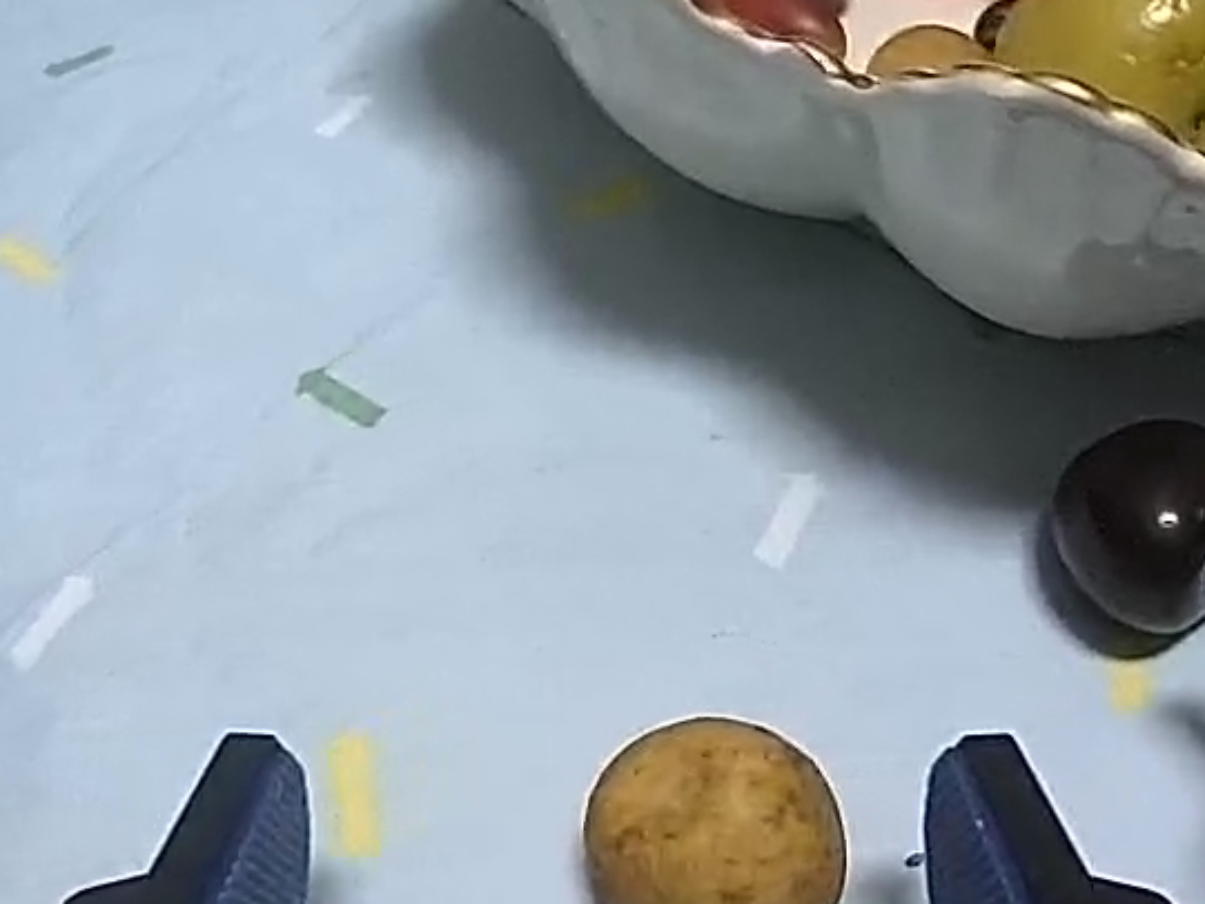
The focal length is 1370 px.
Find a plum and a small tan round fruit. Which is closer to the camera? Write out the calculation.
Plum: at (1161, 559), depth ≈ 15.2 cm
Small tan round fruit: at (713, 853), depth ≈ 12.6 cm
Depths: 12.6 < 15.2
Closer to the camera: small tan round fruit
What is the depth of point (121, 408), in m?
0.190
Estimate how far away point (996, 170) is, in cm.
13.6
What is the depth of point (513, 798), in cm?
14.9
